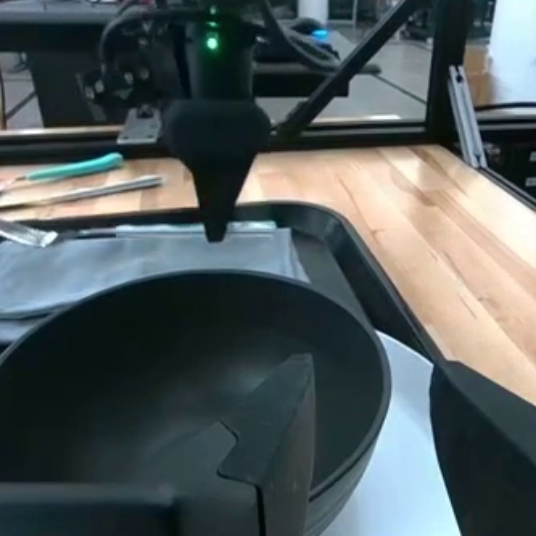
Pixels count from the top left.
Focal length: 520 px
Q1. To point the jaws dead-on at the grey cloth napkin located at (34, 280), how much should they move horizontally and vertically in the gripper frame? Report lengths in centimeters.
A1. left: 22.8 cm / down: 7.2 cm

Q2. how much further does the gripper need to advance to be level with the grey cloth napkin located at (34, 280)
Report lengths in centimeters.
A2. 26.5 cm

